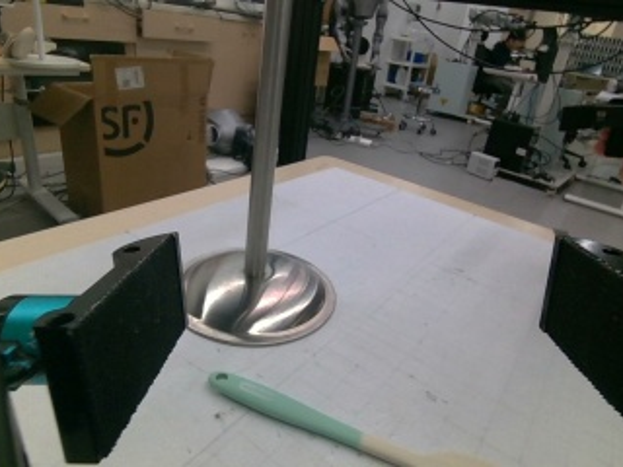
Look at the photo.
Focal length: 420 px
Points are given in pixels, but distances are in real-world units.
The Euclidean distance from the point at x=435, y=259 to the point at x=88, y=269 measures 0.357m.
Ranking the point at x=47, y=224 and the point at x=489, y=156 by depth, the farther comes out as the point at x=489, y=156.
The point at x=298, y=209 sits 0.565m from the camera.
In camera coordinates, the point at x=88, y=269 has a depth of 0.385m.
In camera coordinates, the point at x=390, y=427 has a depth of 0.269m.
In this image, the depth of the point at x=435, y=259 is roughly 0.483m.
